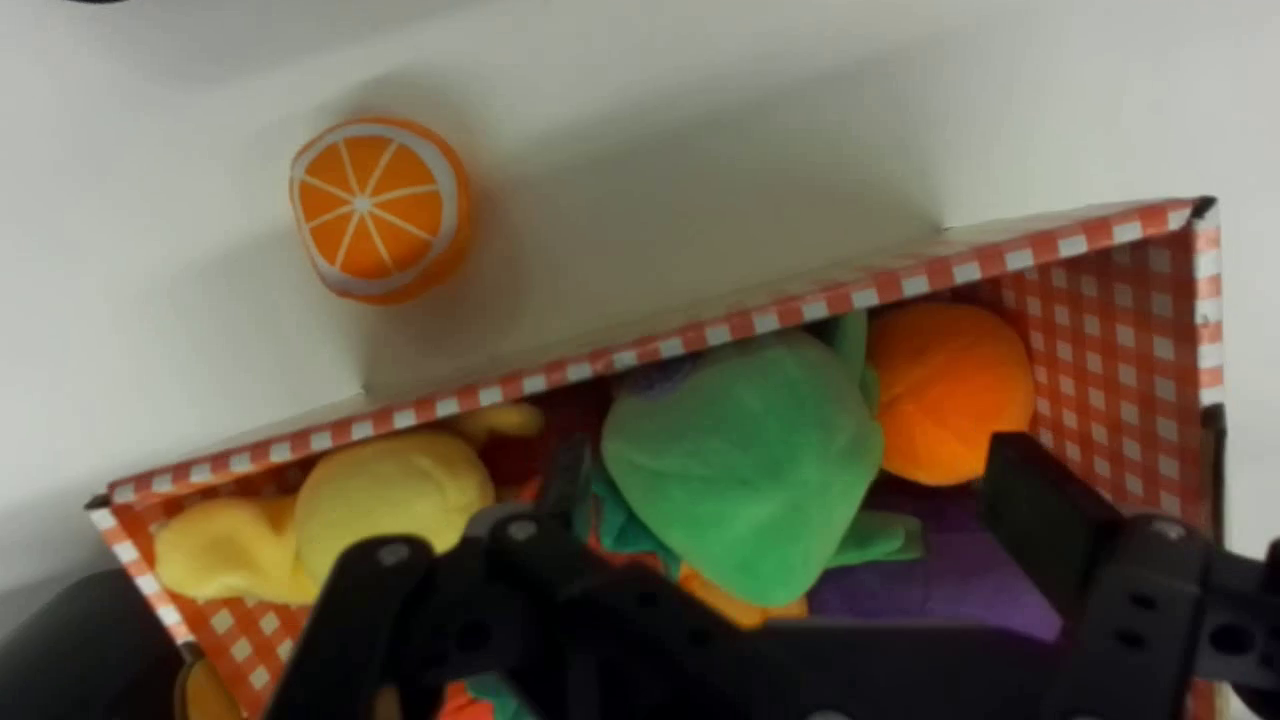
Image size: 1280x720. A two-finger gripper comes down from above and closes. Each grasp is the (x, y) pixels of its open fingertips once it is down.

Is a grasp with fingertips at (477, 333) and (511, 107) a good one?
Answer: No

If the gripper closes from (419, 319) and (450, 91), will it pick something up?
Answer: Yes

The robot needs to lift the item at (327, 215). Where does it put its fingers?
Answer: [[329, 87], [464, 304]]

